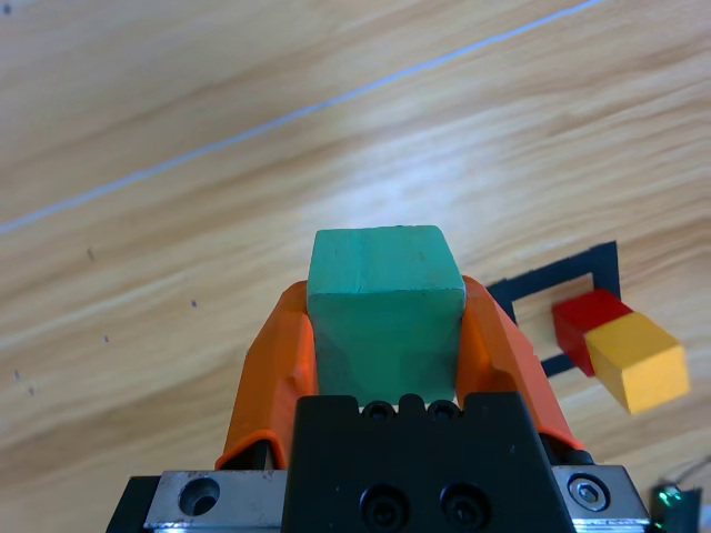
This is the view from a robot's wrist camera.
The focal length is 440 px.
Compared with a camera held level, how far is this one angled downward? 66°
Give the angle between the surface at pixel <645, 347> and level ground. 89°
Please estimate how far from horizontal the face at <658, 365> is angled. 1°
